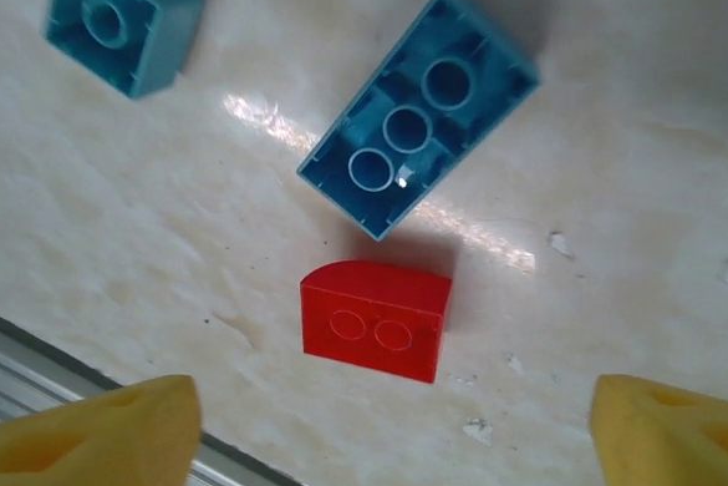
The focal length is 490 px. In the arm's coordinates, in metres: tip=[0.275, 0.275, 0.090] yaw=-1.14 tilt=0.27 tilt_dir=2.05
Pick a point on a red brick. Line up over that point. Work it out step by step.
Red brick: pixel (377, 322)
Going straight down, the gripper lands at: (459, 219)
Offset right in the picture ≈ -0.022 m
Offset up in the picture ≈ -0.031 m
Picture right, in the arm's axes = (cos(yaw), sin(yaw)) = (cos(-1.14), sin(-1.14)) = (0.418, -0.909)
Picture up, in the arm's axes = (-sin(yaw), cos(yaw)) = (0.909, 0.418)
Move = offset right × picture right + offset up × picture up = -0.022 × (0.418, -0.909) + (-0.031) × (0.909, 0.418) = (-0.037, 0.007) m
New position = tip + move = (0.275, 0.275) + (-0.037, 0.007) = (0.238, 0.282) m
Length of the move = √((-0.037)² + 0.007²) = 0.038 m
Lined up before the move (within 0.02 m)? 0.038 ≥ 0.02, so no
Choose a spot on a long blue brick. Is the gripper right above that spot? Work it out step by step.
Long blue brick: pixel (418, 110)
Going straight down, the gripper lands at: (459, 219)
Offset right in the picture ≈ -0.009 m
Offset up in the picture ≈ 0.042 m
Picture right, in the arm's axes = (cos(yaw), sin(yaw)) = (cos(-1.14), sin(-1.14)) = (0.418, -0.909)
Picture up, in the arm's axes = (-sin(yaw), cos(yaw)) = (0.909, 0.418)
Move = offset right × picture right + offset up × picture up = -0.009 × (0.418, -0.909) + 0.042 × (0.909, 0.418) = (0.034, 0.026) m
New position = tip + move = (0.275, 0.275) + (0.034, 0.026) = (0.309, 0.301) m
Length of the move = √(0.034² + 0.026²) = 0.043 m
Lined up (within 0.02 m)? 0.043 ≥ 0.02, so no
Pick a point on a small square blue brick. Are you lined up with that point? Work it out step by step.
Small square blue brick: pixel (120, 16)
Going straight down, the gripper lands at: (459, 219)
Offset right in the picture ≈ -0.093 m
Offset up in the picture ≈ 0.063 m
Picture right, in the arm's axes = (cos(yaw), sin(yaw)) = (cos(-1.14), sin(-1.14)) = (0.418, -0.909)
Picture up, in the arm's axes = (-sin(yaw), cos(yaw)) = (0.909, 0.418)
Move = offset right × picture right + offset up × picture up = -0.093 × (0.418, -0.909) + 0.063 × (0.909, 0.418) = (0.018, 0.111) m
New position = tip + move = (0.275, 0.275) + (0.018, 0.111) = (0.293, 0.386) m
Length of the move = √(0.018² + 0.111²) = 0.112 m
Lined up (within 0.02 m)? 0.112 ≥ 0.02, so no
